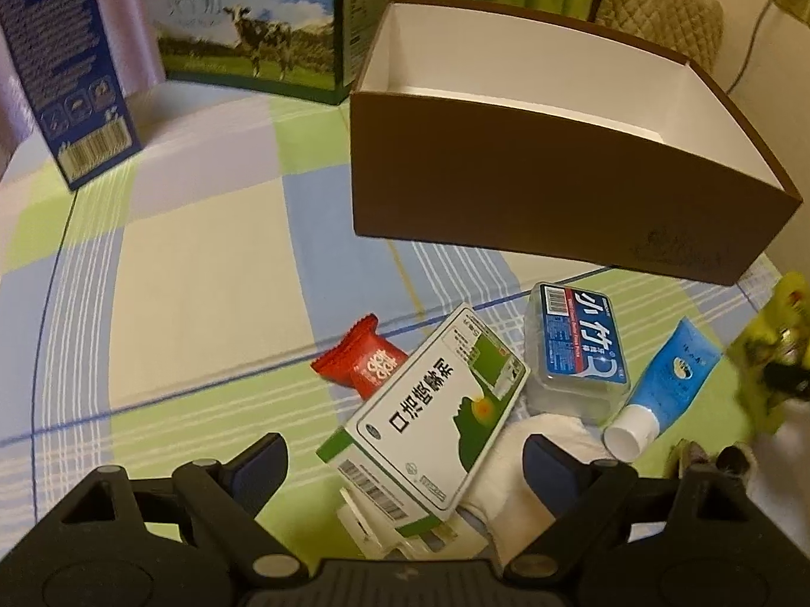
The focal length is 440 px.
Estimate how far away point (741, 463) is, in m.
0.192
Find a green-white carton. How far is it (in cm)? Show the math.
Position in the image: (429, 413)
Endpoints: (383, 385), (473, 472)
Size in pixels = sqrt((473 - 383)^2 + (472 - 385)^2) = 125 px
Actual size ≈ 5.1 cm
Distance from the camera = focal length * actual size / size in pixels = 440 * 5.1 / 125 = 18.0 cm
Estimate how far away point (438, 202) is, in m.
0.279
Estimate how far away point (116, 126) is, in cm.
32.8
